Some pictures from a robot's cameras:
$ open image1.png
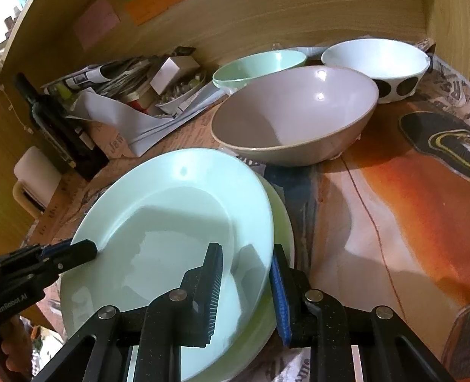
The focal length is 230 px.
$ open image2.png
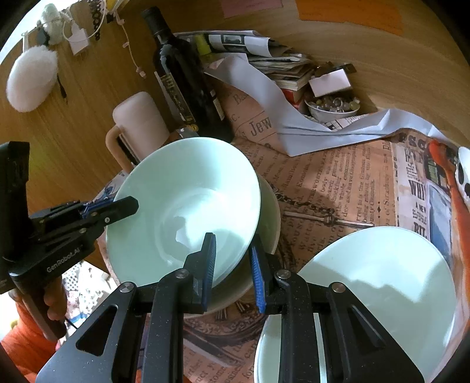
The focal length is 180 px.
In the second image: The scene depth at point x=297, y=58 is 21.7 cm.
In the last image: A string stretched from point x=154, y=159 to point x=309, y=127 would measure 24.4 cm.
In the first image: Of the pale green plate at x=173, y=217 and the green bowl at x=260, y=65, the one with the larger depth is the green bowl.
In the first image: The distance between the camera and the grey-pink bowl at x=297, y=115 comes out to 26.0 cm.
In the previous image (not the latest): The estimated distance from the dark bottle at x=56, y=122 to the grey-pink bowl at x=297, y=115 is 42.7 cm.
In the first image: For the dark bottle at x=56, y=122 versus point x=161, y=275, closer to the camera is point x=161, y=275.
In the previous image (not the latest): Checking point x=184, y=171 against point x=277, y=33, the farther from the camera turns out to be point x=277, y=33.
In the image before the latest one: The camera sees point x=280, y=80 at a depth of 25.2 cm.
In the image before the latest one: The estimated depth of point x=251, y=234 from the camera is 13.1 cm.
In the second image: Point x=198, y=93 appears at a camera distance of 25.3 cm.
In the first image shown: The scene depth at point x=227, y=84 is 29.3 cm.
